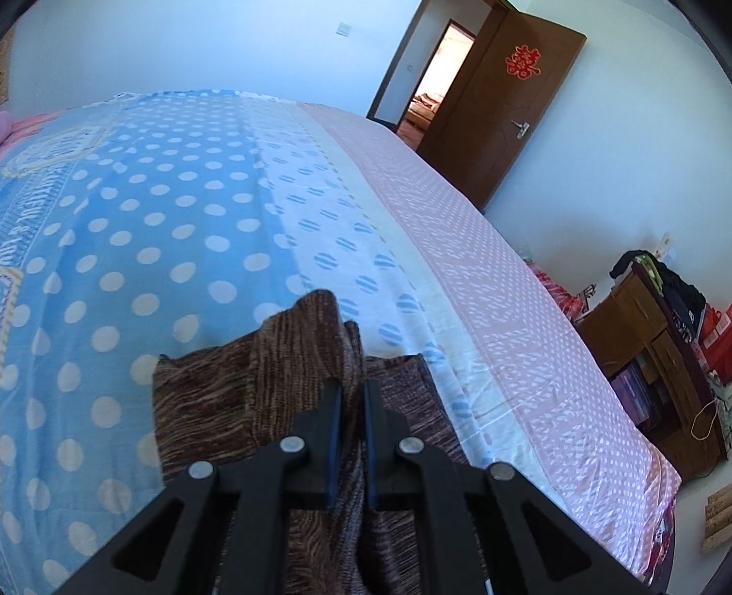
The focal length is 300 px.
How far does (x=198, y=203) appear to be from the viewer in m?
0.359

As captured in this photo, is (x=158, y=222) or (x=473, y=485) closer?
(x=473, y=485)

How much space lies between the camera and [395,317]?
358 millimetres

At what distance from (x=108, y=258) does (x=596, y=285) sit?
2223mm

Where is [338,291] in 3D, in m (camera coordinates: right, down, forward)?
(-0.033, -0.007, 0.347)

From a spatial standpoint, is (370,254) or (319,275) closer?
(319,275)

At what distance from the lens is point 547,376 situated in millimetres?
407

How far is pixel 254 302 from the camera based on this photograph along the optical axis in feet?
0.951

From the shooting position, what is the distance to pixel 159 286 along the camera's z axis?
0.258 meters

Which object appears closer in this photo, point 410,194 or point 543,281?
point 410,194

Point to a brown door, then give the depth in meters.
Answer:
(515, 103), 1.714 meters

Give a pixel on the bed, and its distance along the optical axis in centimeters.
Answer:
(457,252), 54.5 centimeters

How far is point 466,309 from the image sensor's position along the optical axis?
1.426ft

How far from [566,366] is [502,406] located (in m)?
0.235

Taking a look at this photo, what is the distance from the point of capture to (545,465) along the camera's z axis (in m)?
0.290

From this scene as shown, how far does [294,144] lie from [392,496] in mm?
704

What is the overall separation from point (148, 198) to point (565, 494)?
28.55 inches

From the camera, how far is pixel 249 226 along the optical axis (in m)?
0.364

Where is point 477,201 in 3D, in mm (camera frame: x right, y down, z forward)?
(930, -800, 2263)

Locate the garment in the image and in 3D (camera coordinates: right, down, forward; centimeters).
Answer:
(307, 340), at (-2.8, 2.0, 13.8)
